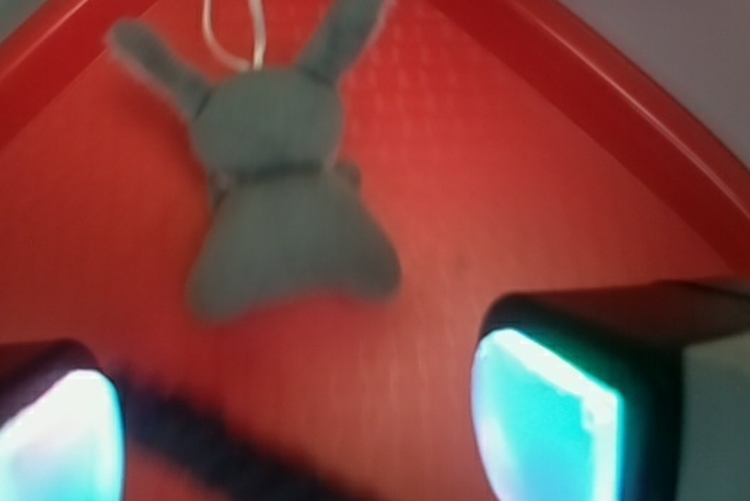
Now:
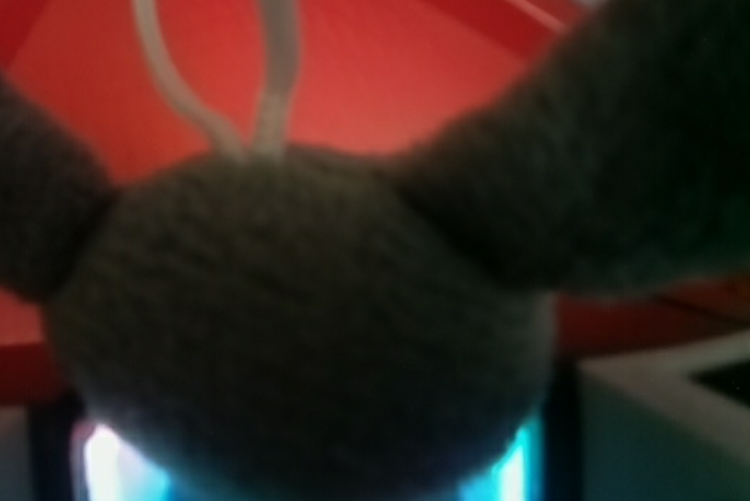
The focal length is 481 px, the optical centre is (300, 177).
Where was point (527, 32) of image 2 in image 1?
[641, 147]
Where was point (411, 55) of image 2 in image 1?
[514, 147]
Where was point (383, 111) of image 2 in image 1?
[476, 199]
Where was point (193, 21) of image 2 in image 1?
hidden
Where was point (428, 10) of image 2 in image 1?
[539, 104]
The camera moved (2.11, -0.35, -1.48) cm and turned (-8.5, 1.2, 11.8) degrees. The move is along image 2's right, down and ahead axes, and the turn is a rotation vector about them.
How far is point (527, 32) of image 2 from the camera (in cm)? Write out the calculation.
Match in image 1: (641, 147)
Lens distortion: too large to triangulate
Depth ~ 15.2 cm
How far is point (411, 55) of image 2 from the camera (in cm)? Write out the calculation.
Match in image 1: (514, 147)
Lens distortion: small
Without the rotation = (514, 147) rotated by (8.5, -1.2, -11.8) degrees = (490, 32)
Parallax in x = 490 - 411 = 79 px
Pixels from centre = 490 - 300 = 190 px
Depth = (focal length * move right - pixels from centre * move ahead) / parallax = (481 * 2.11 - 190 * (-1.48)) / 79 = (1014.91 - (-281.2)) / 79 = 1296.11 / 79 = 16.4 cm
